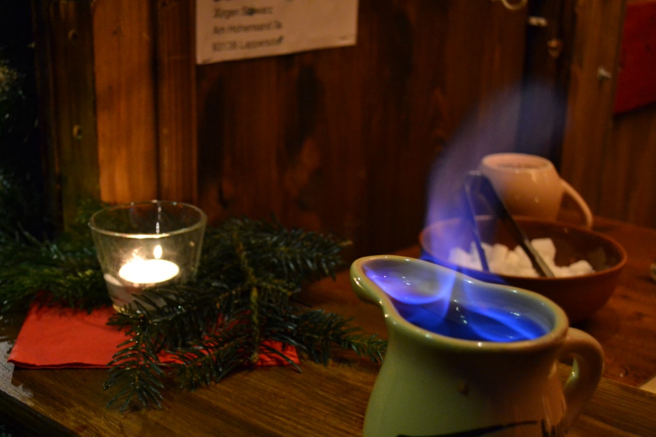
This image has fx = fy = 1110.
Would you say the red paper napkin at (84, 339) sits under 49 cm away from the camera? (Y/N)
N
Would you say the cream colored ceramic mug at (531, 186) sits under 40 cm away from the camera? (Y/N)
N
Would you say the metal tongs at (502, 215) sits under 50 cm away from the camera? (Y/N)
N
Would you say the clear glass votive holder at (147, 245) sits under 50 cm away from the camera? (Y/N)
N
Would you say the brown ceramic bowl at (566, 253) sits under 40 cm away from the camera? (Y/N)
N
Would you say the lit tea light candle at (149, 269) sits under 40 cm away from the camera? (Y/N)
N
